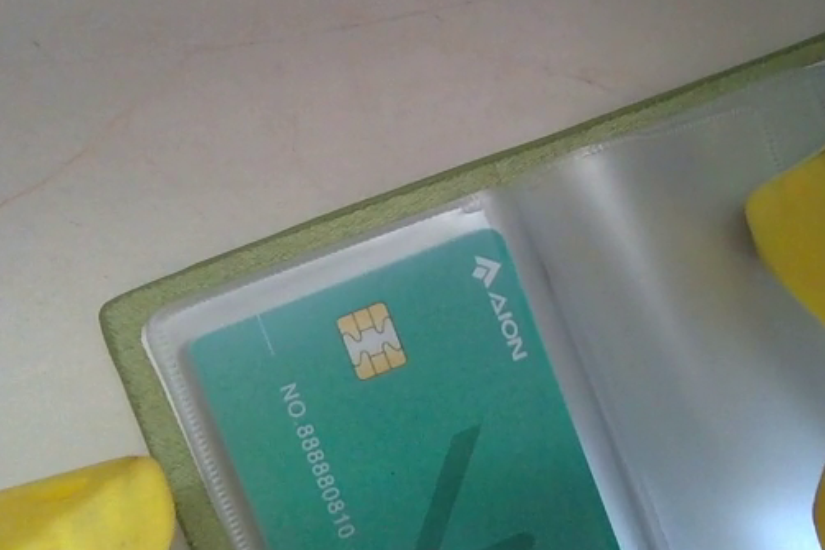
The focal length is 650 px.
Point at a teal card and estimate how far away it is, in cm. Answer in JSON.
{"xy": [390, 412], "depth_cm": 10.9}
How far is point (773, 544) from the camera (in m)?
0.12
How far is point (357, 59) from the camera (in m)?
0.12
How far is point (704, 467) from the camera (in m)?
0.12
